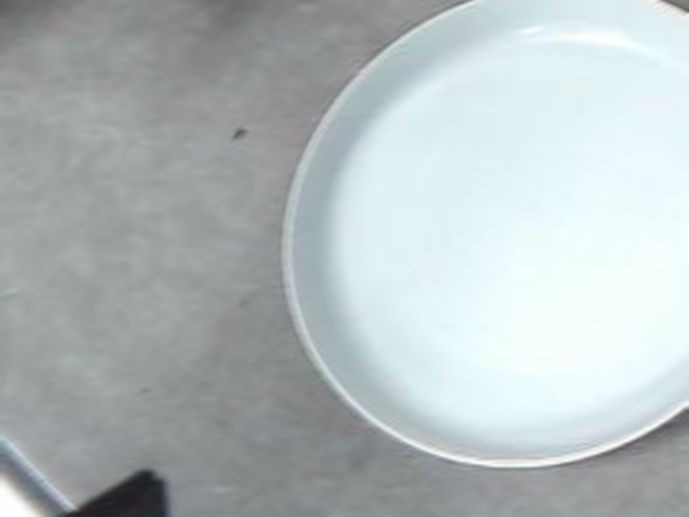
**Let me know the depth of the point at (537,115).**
0.403 m.

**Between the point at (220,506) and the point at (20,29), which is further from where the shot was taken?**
The point at (20,29).

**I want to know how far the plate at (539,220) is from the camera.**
0.387 m.

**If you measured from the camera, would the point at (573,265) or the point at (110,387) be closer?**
The point at (573,265).

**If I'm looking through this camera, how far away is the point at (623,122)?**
0.387 m.

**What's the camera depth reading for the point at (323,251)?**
0.414 m.

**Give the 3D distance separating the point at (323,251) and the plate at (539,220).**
0.084 m.

